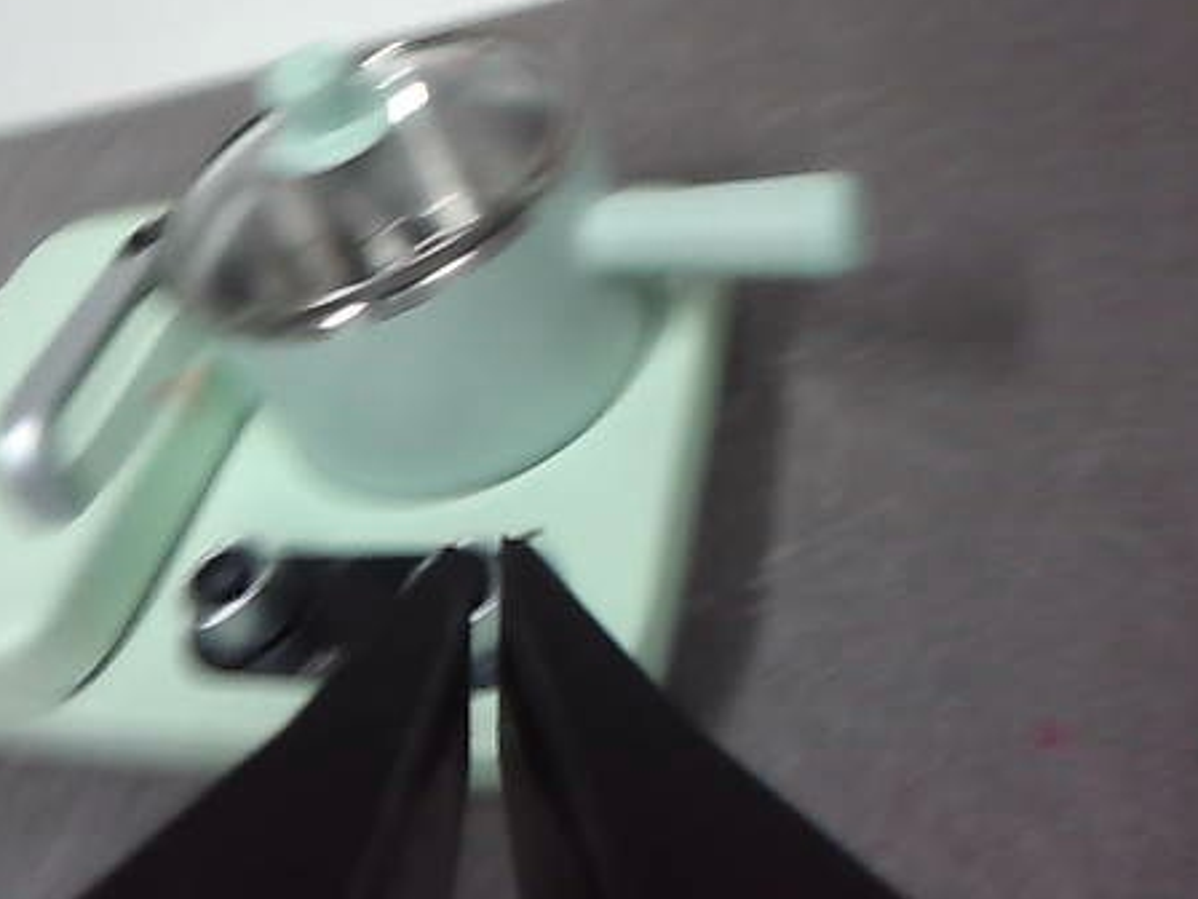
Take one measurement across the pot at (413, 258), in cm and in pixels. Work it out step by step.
Physical span ≈ 16.9 cm
Edges: (407, 43), (436, 495)
Span in the image = sqrt((436 - 407)^2 + (495 - 43)^2) = 453 px
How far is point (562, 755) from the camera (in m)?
0.083
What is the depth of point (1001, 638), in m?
0.352
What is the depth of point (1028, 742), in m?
0.327
